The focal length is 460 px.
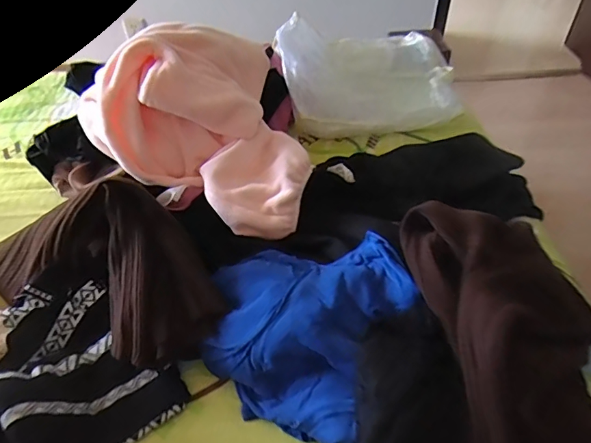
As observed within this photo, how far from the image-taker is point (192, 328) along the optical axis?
1.850 feet

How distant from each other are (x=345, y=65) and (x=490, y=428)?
79.3 cm

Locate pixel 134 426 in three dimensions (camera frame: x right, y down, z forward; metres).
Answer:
(-0.192, 0.244, 0.542)

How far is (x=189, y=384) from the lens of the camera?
578 millimetres

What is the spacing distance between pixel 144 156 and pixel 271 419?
1.381 feet

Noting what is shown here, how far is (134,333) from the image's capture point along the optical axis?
55.0 centimetres

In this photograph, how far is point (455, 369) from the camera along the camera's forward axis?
49.5 cm

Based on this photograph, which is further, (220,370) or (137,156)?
(137,156)

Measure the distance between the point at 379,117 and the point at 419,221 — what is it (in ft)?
1.44

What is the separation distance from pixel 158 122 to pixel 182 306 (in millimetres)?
293

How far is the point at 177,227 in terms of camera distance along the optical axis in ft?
1.98

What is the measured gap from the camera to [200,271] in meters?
0.59

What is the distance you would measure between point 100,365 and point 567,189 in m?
1.40

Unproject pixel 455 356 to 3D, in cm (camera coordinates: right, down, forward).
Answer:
(17.7, 14.9, 50.3)

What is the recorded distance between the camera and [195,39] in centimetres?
74.1

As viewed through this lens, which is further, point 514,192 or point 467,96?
point 467,96

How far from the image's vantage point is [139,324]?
1.821 feet

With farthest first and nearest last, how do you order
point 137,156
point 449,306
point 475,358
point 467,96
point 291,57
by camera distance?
point 467,96 → point 291,57 → point 137,156 → point 449,306 → point 475,358

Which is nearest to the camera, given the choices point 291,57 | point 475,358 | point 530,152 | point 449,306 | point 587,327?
point 475,358

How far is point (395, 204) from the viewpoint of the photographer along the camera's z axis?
71.9 cm

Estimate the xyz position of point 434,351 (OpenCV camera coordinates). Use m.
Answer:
(0.154, 0.144, 0.505)

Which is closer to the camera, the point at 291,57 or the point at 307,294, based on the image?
the point at 307,294

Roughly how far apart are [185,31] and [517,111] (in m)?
1.28
